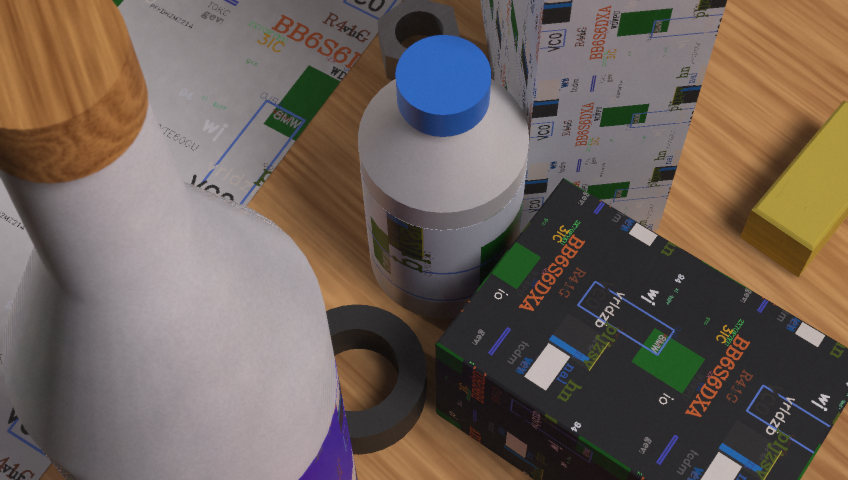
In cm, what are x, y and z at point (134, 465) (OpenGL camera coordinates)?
(-6.3, -4.9, -29.9)

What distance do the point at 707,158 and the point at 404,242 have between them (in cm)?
15.0

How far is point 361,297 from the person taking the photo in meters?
0.53

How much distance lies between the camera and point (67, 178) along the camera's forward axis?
0.742 feet

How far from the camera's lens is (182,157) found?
1.834 feet

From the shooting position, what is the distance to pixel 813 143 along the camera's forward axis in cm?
52.9

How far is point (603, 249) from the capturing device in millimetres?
461

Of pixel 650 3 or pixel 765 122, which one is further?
pixel 765 122

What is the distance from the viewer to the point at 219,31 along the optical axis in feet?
1.93

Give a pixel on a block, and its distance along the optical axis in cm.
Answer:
(805,199), 51.8 cm

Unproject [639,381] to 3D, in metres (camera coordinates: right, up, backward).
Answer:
(0.069, -0.045, -0.440)

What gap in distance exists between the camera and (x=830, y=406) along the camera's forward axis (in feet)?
1.43

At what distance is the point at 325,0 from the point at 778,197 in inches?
8.34

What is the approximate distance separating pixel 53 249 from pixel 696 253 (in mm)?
334

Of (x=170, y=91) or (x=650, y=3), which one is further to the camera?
(x=170, y=91)

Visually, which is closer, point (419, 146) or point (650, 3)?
point (650, 3)

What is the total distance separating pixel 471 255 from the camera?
0.48 meters

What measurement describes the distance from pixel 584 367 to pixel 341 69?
7.75 inches
